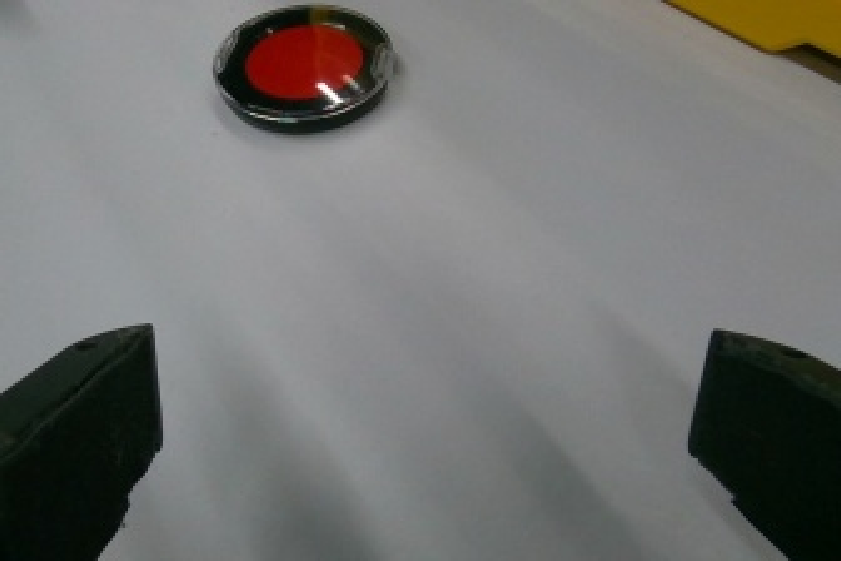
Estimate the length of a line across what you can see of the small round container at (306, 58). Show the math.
Physical span ≈ 6.0 cm
Edge pixels: (214, 68), (391, 68)
Apparent span = 391 - 214 = 177 px
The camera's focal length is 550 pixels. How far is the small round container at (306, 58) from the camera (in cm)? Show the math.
Depth = focal length · physical span / apparent span = 550 · 6.0 / 177 = 18.6 cm
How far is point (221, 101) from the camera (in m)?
0.187
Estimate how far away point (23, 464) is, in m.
0.056
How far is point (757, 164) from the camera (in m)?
0.163
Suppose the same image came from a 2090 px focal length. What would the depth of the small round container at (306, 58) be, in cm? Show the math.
Depth = focal length · physical span / apparent span = 2090 · 6.0 / 177 = 70.8 cm
